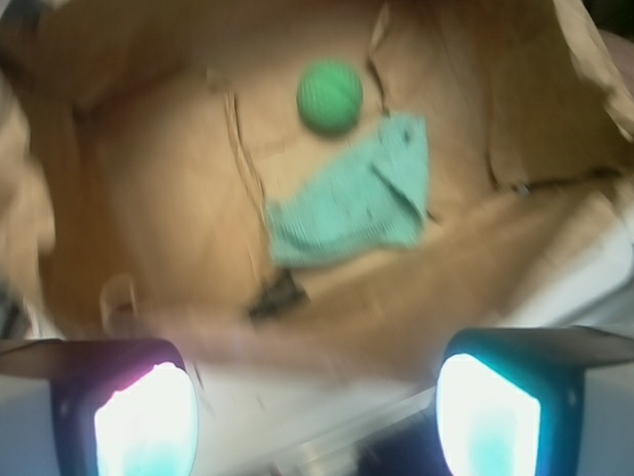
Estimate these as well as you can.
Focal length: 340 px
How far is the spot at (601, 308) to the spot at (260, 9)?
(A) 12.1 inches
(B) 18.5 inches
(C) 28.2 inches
A

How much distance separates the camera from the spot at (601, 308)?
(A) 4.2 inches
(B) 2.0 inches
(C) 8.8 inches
C

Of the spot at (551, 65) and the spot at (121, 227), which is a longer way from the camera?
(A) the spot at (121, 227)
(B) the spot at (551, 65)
A

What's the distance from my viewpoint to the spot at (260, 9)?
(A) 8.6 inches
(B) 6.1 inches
A

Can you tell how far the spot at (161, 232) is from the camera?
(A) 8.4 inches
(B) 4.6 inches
A

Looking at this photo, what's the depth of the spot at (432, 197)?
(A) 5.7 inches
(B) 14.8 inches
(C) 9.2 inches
C

